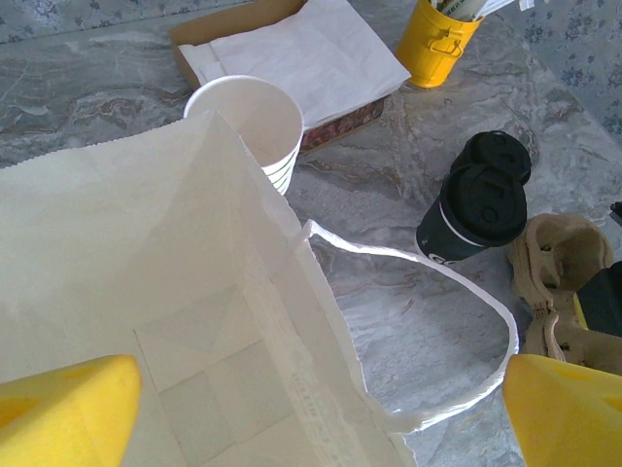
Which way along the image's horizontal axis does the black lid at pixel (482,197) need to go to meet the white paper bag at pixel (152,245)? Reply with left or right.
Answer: left
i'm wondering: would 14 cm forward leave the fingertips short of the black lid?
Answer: Yes
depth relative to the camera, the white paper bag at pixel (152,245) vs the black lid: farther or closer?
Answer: closer
